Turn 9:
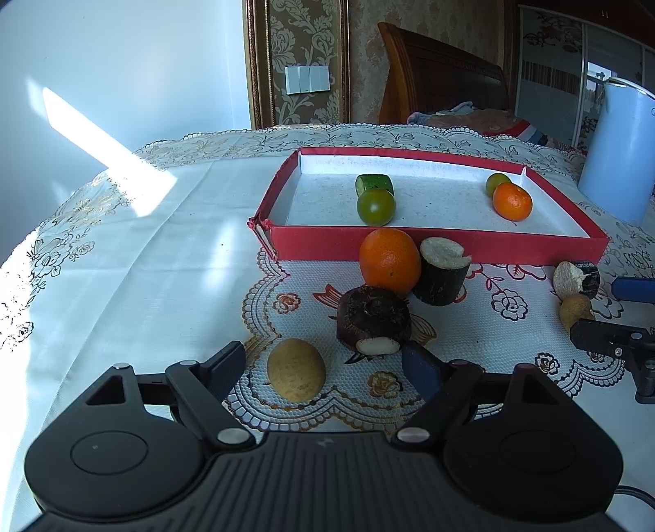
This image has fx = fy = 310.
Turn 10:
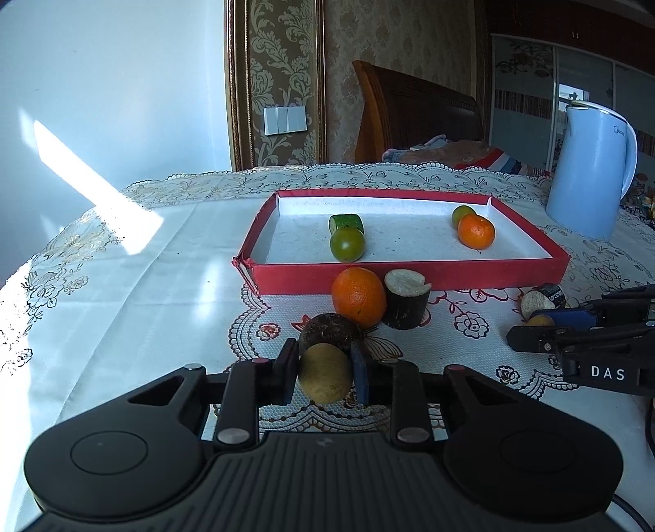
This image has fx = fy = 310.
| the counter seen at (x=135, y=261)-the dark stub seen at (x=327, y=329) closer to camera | the dark stub |
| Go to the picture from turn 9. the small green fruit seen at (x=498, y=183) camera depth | 29 cm |
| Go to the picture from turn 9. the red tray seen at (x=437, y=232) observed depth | 20 cm |
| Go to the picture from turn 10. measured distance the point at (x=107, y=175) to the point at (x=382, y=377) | 85 cm |
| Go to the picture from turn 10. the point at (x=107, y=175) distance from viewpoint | 63 cm |
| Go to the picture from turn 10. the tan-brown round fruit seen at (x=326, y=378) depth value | 13 cm |
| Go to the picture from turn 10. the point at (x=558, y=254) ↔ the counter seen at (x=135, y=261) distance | 47 cm |
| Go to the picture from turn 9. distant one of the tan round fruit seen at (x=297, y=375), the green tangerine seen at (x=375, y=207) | the green tangerine |
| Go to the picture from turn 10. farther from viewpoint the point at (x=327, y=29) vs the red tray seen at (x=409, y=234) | the point at (x=327, y=29) |
